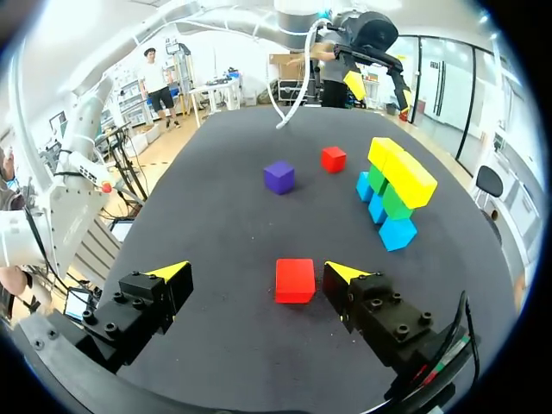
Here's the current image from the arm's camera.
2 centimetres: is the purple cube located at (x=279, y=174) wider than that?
Yes
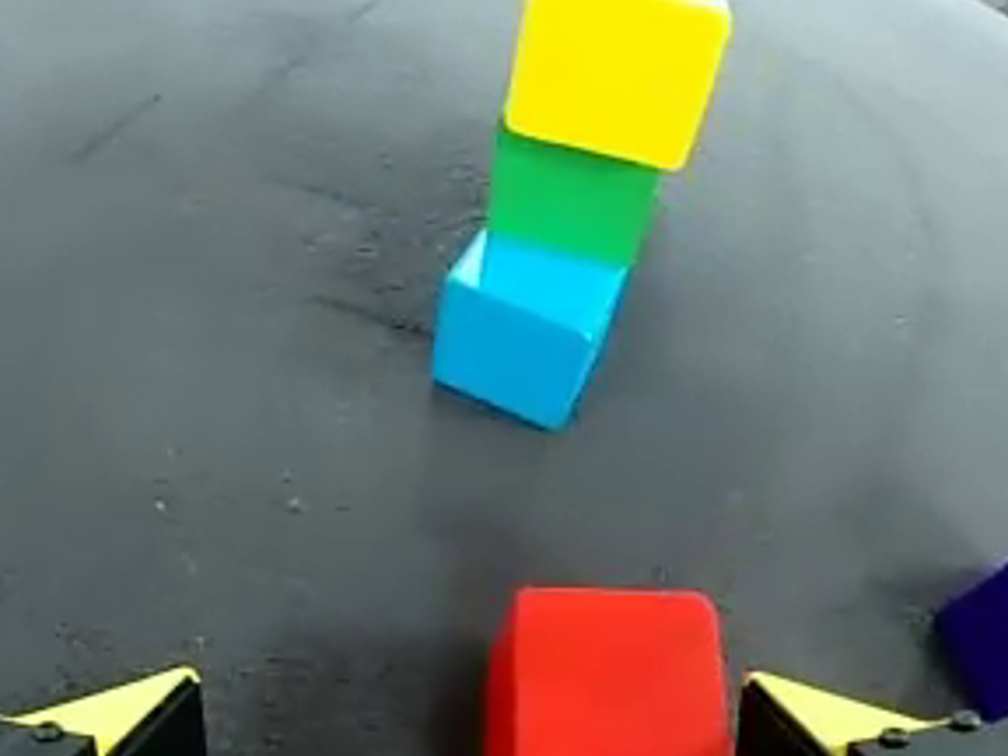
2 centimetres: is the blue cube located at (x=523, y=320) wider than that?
Yes
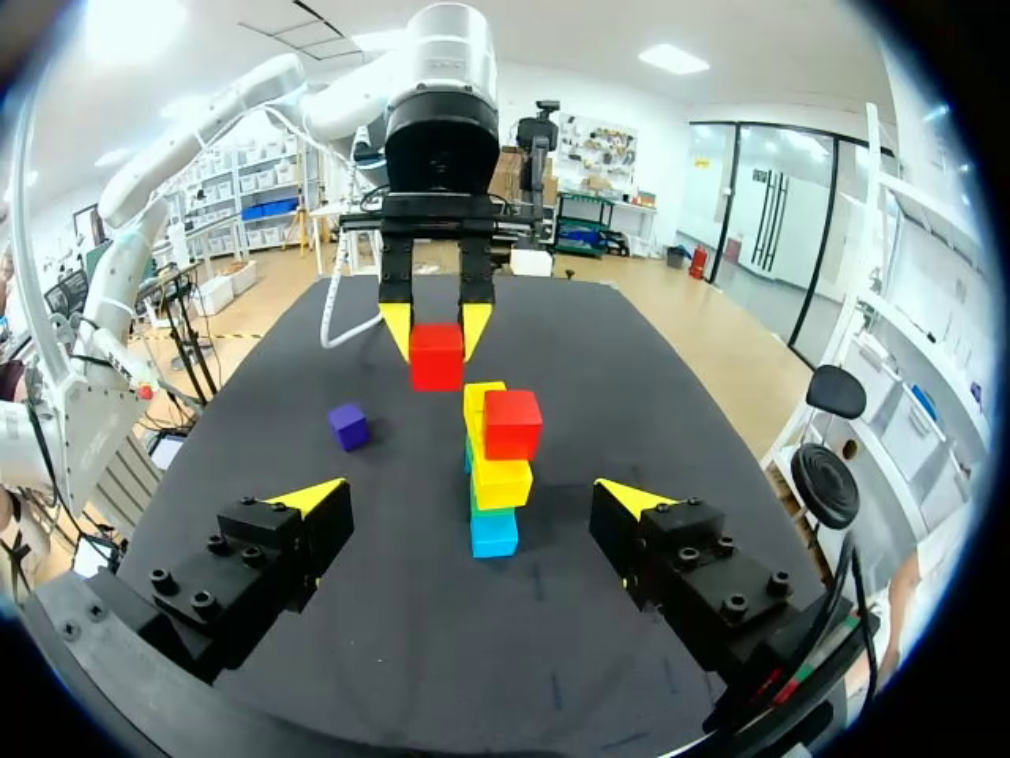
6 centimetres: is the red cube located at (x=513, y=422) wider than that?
No
